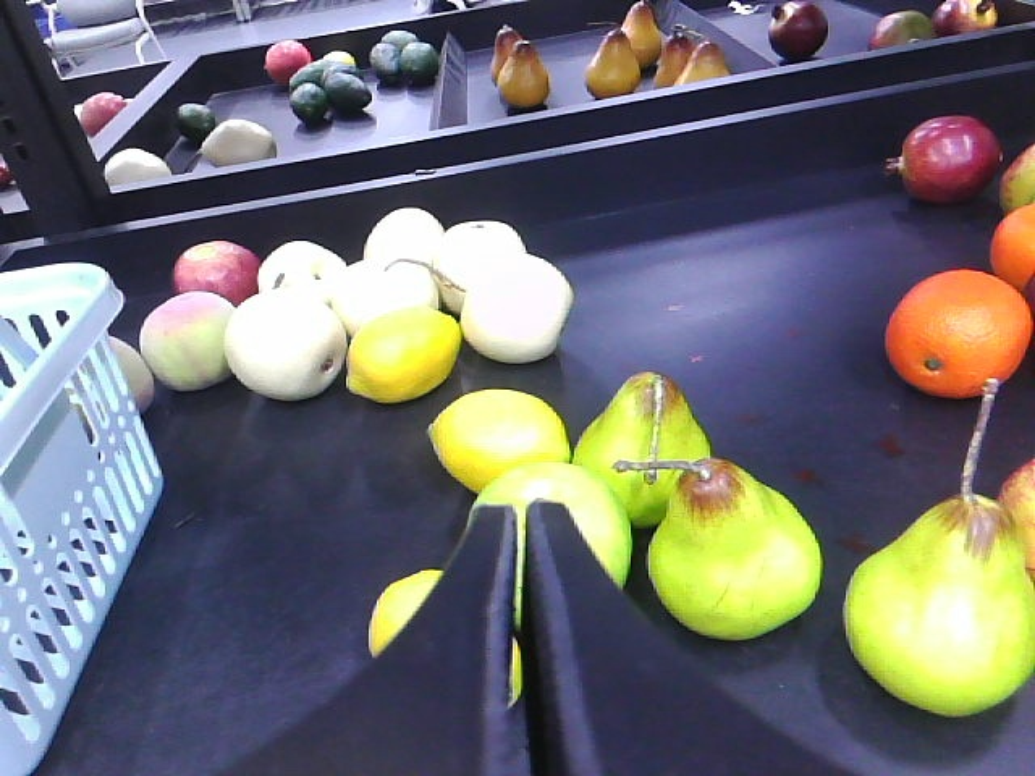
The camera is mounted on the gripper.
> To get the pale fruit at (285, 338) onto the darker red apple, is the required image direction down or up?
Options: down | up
up
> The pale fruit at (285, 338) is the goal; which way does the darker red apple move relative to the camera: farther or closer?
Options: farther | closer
closer
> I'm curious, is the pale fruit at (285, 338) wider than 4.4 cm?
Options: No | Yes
Yes
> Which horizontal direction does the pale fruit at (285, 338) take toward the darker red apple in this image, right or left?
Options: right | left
right
